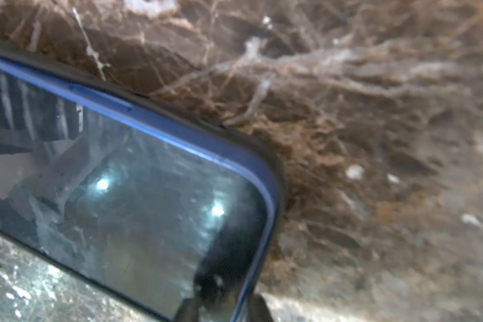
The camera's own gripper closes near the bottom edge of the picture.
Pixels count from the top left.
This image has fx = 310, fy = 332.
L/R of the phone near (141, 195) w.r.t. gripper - Left.
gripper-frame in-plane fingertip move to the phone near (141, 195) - 0.02 m left, then 0.03 m up.
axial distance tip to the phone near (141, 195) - 0.01 m.
